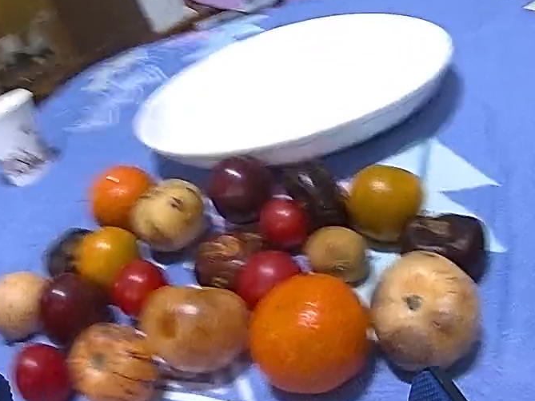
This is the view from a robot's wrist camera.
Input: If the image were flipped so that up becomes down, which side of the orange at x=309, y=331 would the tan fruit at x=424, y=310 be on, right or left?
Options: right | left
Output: right
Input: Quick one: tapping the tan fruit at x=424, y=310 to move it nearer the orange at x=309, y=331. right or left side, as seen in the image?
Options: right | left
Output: right
